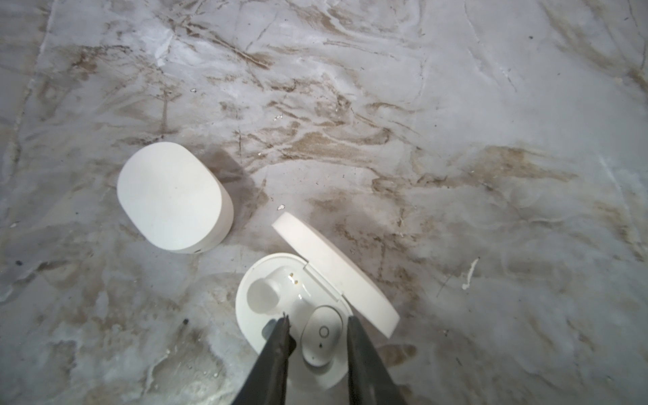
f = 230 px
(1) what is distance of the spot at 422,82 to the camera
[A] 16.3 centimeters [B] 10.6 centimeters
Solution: A
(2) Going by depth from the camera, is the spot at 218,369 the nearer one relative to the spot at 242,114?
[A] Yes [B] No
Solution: A
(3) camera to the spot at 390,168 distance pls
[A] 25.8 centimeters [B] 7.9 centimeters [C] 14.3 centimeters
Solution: C
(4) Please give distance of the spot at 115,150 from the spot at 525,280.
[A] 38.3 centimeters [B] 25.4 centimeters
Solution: B
